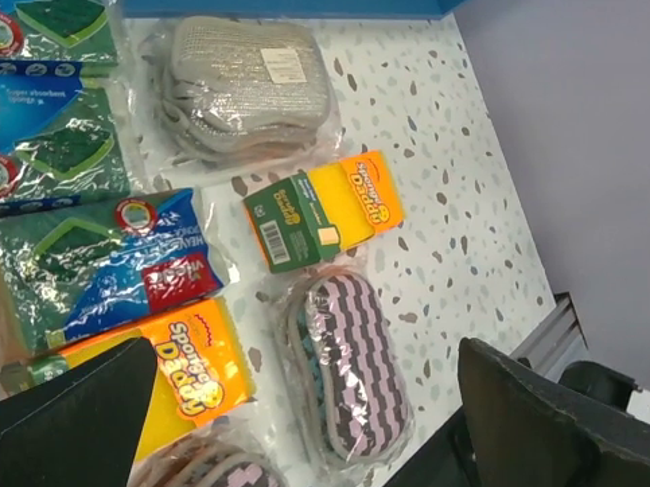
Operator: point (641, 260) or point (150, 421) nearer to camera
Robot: Point (150, 421)
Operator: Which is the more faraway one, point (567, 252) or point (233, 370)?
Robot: Point (567, 252)
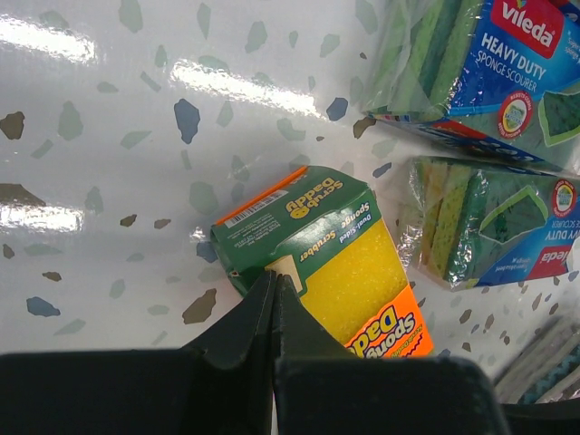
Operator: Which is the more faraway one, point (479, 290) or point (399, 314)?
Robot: Point (479, 290)
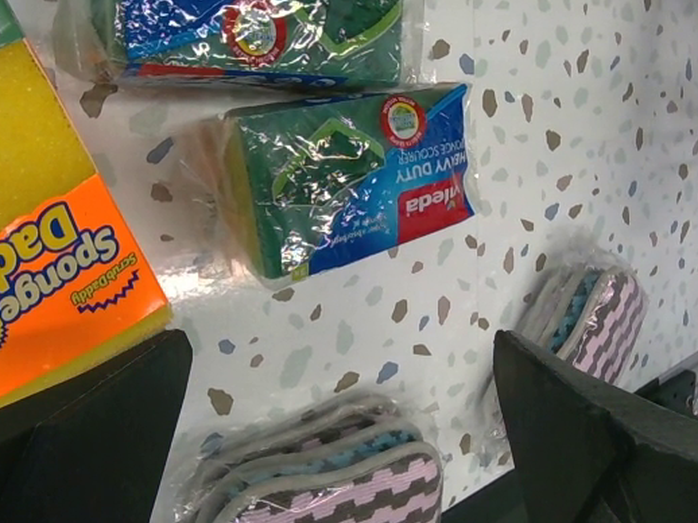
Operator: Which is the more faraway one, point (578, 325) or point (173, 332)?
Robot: Point (578, 325)
